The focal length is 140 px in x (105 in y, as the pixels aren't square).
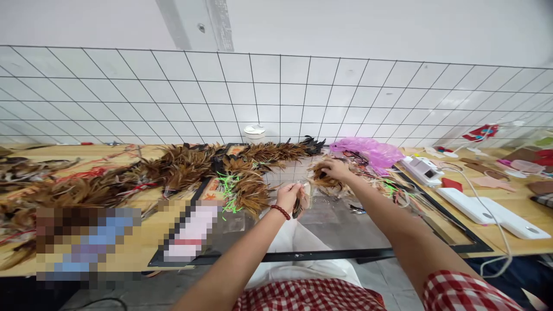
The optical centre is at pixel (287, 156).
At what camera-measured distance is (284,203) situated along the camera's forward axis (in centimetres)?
37.1

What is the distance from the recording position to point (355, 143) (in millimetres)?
621

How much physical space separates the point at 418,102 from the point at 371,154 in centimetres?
35.9

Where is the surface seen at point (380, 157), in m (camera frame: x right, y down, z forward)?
(0.382, 0.003, 0.561)

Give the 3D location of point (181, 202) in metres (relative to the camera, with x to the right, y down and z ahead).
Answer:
(-0.314, 0.180, 0.403)

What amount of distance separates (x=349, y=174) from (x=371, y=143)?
36.9cm

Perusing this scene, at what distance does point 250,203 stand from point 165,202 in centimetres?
23.5

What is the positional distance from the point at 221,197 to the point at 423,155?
104.8 cm

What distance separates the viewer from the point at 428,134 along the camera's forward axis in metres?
0.750

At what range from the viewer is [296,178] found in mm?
1077

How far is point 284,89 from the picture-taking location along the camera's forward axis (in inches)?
20.87

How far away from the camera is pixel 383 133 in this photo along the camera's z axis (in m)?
0.734

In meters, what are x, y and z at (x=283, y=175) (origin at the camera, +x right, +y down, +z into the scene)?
(-0.037, 0.182, 1.038)

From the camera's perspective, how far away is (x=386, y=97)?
1.851ft

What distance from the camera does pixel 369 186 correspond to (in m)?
0.350

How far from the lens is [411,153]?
780 mm

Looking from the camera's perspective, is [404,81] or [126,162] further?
[126,162]

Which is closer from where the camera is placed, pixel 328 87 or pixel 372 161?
pixel 328 87

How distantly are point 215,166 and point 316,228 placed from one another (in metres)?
1.296

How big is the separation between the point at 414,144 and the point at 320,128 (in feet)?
2.025
